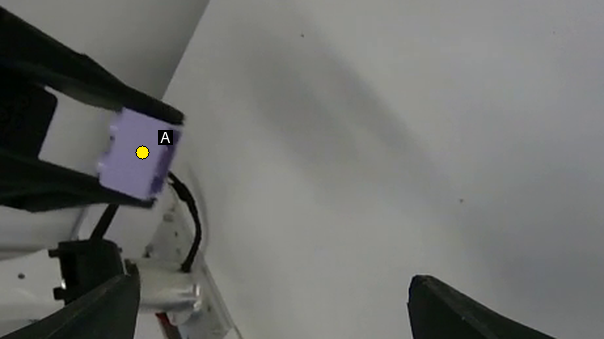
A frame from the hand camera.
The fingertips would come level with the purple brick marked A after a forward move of 6.9 centimeters.
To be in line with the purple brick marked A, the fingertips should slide 5.2 centimeters left.
